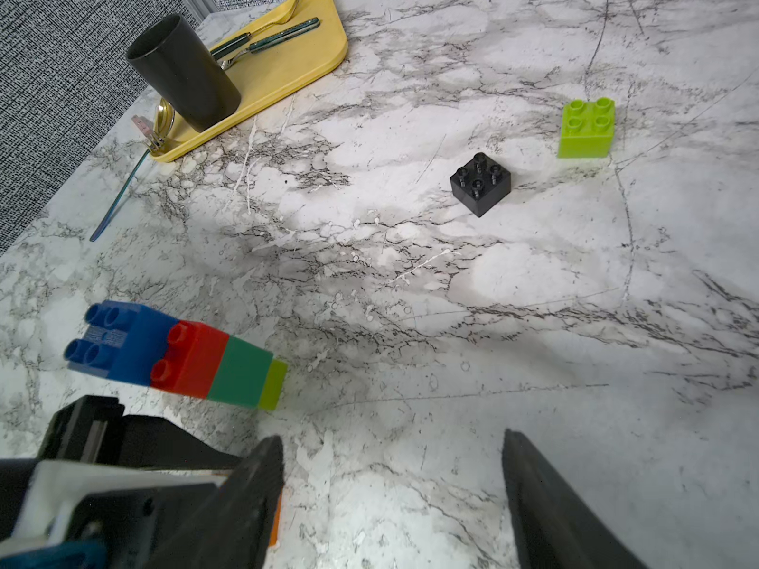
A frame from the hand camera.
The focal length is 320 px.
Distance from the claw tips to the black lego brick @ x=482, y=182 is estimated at 18.7 centimetres.
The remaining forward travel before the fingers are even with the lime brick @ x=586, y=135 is 17.7 centimetres.
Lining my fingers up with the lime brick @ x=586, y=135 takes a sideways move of 13.4 centimetres right.
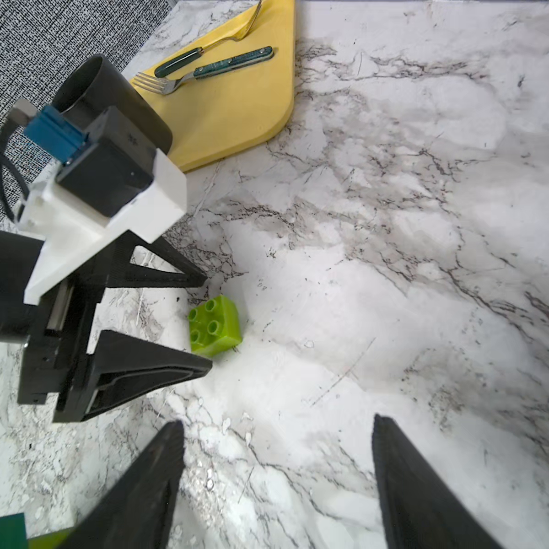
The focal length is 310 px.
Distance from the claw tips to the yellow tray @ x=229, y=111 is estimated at 32.9 centimetres.
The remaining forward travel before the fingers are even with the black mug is 27.2 centimetres.
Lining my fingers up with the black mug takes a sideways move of 17.7 centimetres left.
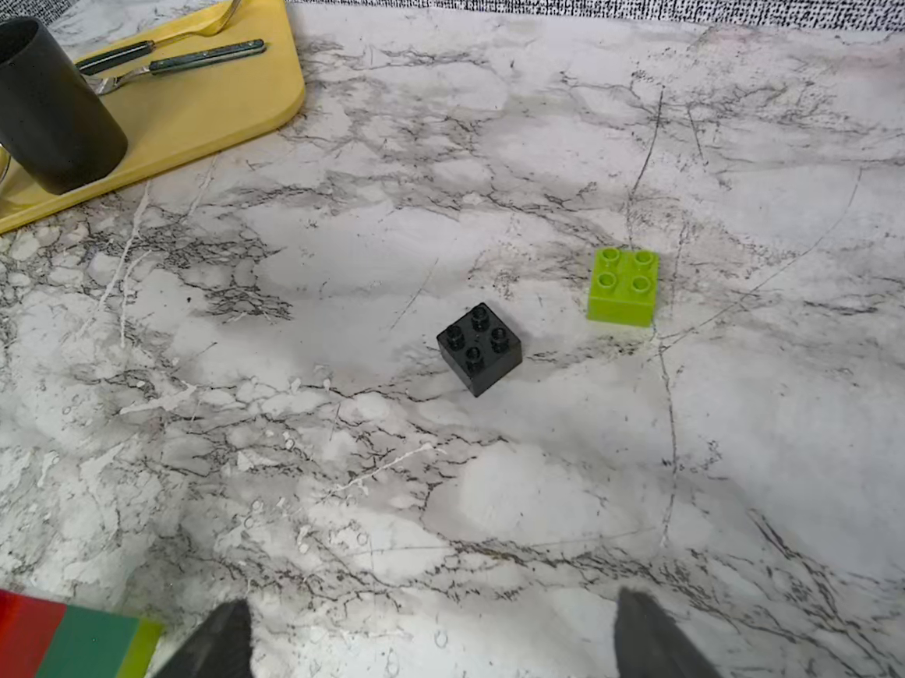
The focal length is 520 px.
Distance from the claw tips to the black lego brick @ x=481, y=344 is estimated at 18.0 centimetres.
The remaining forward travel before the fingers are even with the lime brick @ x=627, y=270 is 19.6 centimetres.
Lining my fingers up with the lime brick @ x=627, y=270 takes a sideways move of 10.1 centimetres right.
